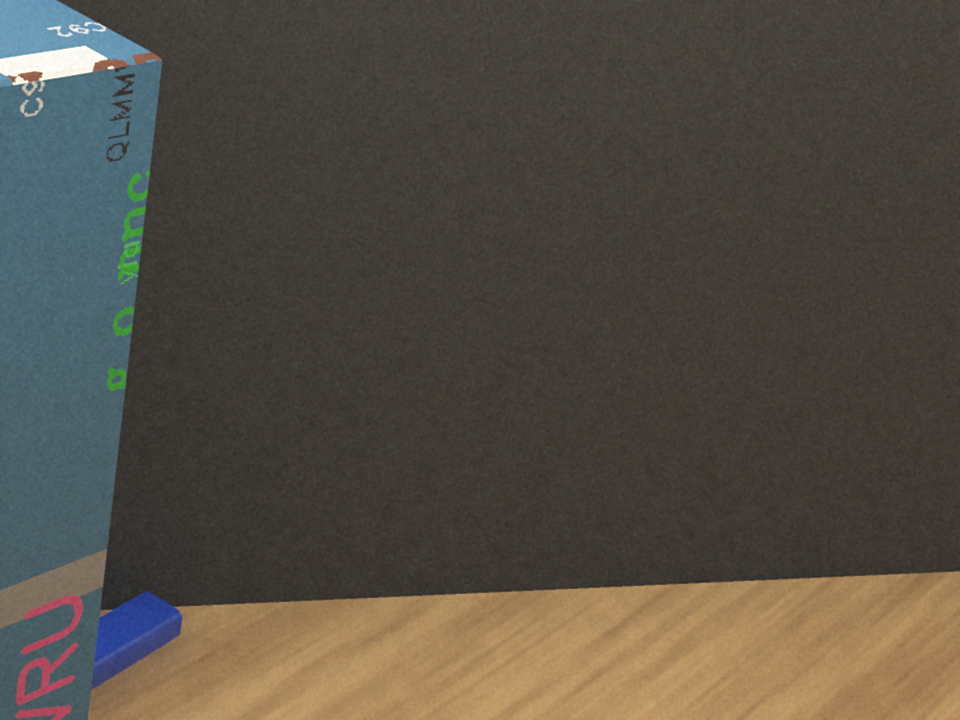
Estimate the real-world distance between the point at (132, 45) and the point at (711, 698). Answer in cm.
Answer: Estimated: 24.7 centimetres.
What's the distance from my viewpoint to the point at (493, 505) (cm)?
Answer: Close to 50.2 centimetres.
What distance separates the point at (187, 498) from the camera (cm)?
Answer: Maybe 47.0 centimetres.
Judging from the image, how far is the point at (96, 379) from the point at (187, 498) (cm)?
Answer: The distance is about 12.3 centimetres.
Tell me the distance from the camera to the point at (132, 45). Answer in cm.
Answer: 32.9 centimetres.
